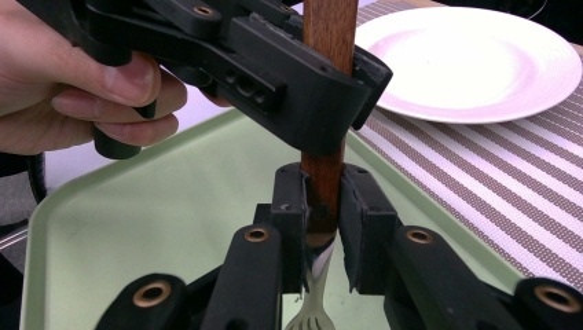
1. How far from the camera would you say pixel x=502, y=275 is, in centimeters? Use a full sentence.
The estimated depth of pixel x=502, y=275 from the camera is 17.5cm.
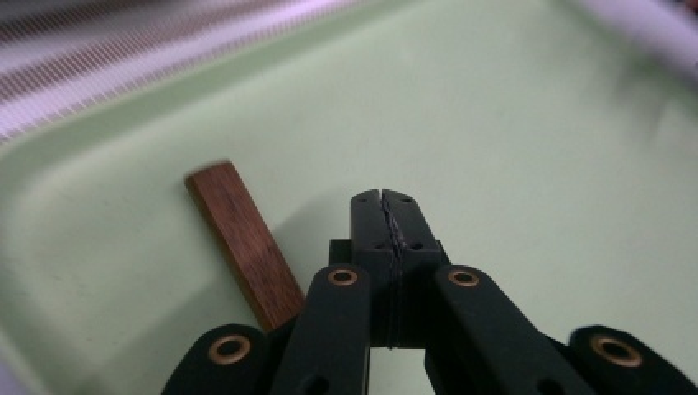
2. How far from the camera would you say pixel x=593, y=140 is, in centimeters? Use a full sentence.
The estimated depth of pixel x=593, y=140 from the camera is 21.8cm.
